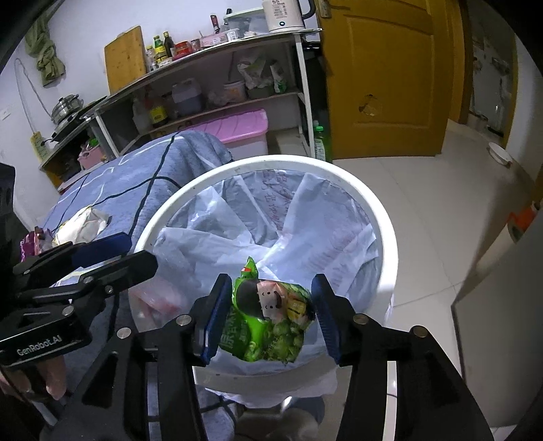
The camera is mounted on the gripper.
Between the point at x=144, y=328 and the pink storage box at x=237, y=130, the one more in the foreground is the point at x=144, y=328.
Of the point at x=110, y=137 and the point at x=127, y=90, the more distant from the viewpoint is the point at x=110, y=137.
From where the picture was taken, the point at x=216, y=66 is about 93.3 centimetres away.
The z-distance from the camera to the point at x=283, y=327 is 10.2 centimetres.
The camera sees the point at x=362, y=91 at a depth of 80.0 centimetres.
